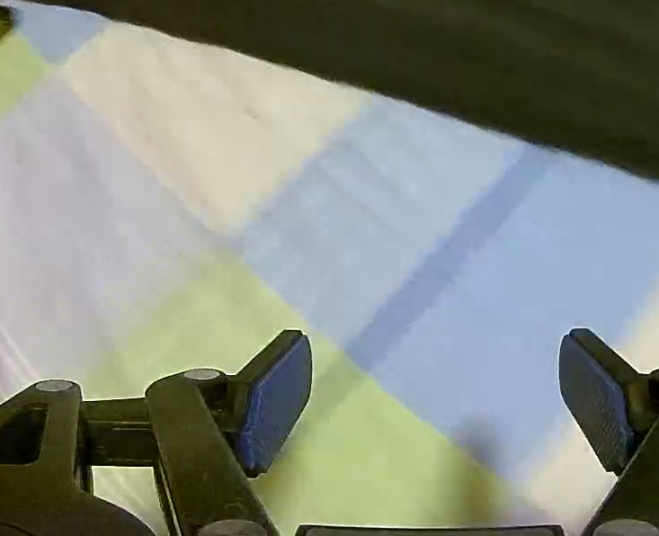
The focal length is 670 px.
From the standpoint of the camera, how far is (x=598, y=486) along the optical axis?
23.2 cm

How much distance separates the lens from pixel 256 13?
0.310m

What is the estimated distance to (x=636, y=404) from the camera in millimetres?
93

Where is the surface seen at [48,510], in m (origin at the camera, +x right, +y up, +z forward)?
(-0.030, -0.026, 0.064)

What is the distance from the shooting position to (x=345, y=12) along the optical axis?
0.995 feet

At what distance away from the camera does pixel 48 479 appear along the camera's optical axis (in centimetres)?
7.0

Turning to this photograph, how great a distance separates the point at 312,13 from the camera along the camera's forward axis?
30.5cm

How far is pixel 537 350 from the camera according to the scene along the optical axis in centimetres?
25.4

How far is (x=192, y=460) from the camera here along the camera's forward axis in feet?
0.257

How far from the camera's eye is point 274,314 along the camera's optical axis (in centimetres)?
26.6
